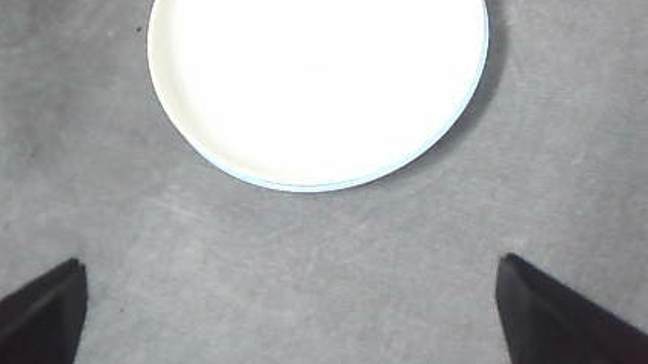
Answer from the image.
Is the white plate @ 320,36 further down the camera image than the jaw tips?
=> No.
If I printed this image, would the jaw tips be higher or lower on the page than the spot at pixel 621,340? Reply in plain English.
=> In the image, the jaw tips appear higher than the spot at pixel 621,340.
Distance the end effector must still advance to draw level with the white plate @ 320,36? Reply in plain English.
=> The forward offset of the white plate @ 320,36 from the gripper's fingertips along the approach axis is 0.327 m.
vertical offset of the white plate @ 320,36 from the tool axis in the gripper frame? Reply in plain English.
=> In the gripper's own frame, the vertical correction needed to align with the white plate @ 320,36 is 0.042 m down.
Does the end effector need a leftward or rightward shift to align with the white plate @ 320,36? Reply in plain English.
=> The side of the gripper that the white plate @ 320,36 is on is the right.
